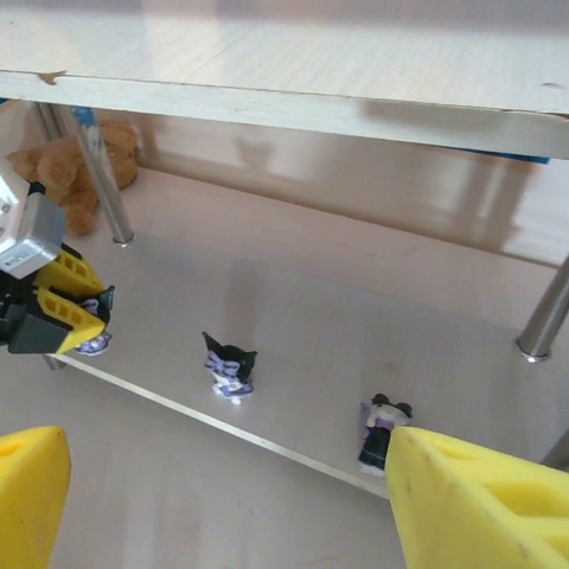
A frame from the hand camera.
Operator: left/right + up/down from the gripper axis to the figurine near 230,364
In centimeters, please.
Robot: Right: 0.3 centimetres, down: 15.4 centimetres
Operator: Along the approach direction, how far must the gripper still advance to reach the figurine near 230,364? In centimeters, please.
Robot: 23.7 centimetres
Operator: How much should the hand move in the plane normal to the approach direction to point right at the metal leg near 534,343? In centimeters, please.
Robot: Right: 26.7 centimetres, down: 15.4 centimetres
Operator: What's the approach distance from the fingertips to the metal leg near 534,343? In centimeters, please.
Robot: 26.9 centimetres
